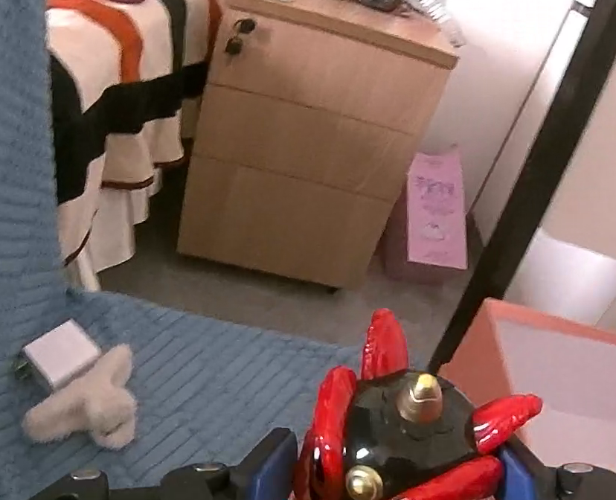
The distance between the camera and the surface at (x=575, y=312) comes out to 35.8 inches.
Looking at the surface at (x=371, y=456) and the surface at (x=157, y=88), what sits nearer the lens is the surface at (x=371, y=456).
The surface at (x=607, y=204) lies at roughly 16.7 inches from the camera.
The surface at (x=120, y=67) appears at a camera distance of 25.9 inches.
The photo places the surface at (x=130, y=103) at a depth of 27.5 inches.
Between the surface at (x=371, y=456) and the surface at (x=130, y=103), the distance is 26.9 inches.
The surface at (x=69, y=359) has a depth from the camera of 15.9 inches.
Going straight from the surface at (x=575, y=312) to the surface at (x=69, y=359) covers 33.0 inches.
